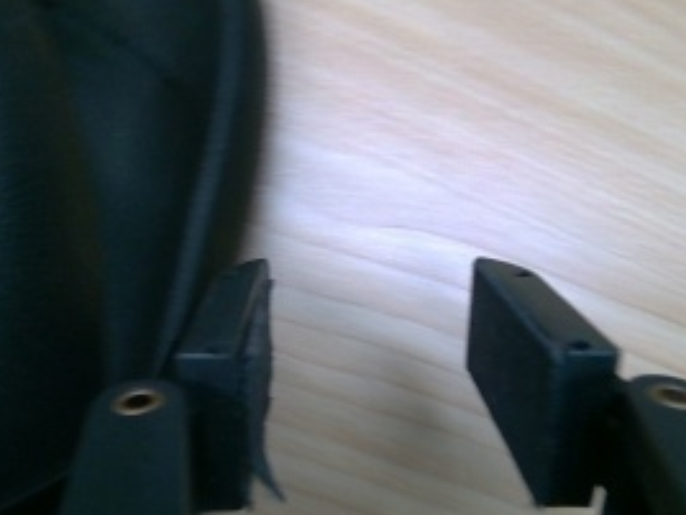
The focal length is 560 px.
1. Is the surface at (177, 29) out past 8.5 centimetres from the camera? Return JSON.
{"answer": true}
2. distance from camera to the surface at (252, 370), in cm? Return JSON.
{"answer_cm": 7.4}
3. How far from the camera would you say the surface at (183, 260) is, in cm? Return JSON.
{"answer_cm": 10.6}
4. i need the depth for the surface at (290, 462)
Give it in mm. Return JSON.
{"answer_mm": 120}
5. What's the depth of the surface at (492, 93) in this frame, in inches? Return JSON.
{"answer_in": 6.0}
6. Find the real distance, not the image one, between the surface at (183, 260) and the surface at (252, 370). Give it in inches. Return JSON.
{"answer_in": 1.6}
